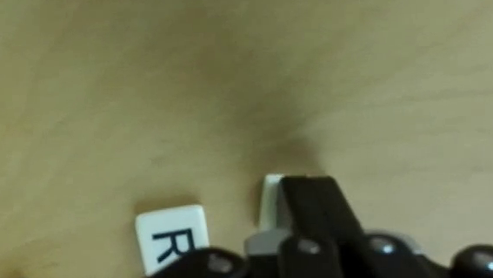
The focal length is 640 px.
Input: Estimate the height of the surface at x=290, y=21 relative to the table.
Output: Its height is 0 mm.
